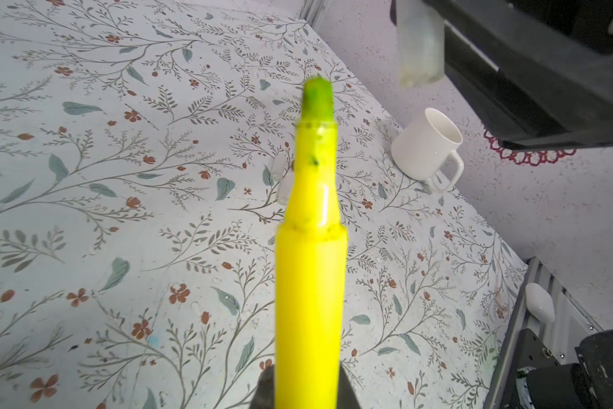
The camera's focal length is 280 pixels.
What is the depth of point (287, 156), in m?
0.39
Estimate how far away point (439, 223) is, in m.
0.47
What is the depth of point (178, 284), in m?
0.24
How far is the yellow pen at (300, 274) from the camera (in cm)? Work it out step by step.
Real span ≈ 1.4 cm
Opposite edges: (275, 273), (344, 277)
Span in the image = √((344 - 275)² + (277 - 273)²) = 69 px
Distance = focal length · real span / span in the image = 280 · 1.4 / 69 = 5.7 cm
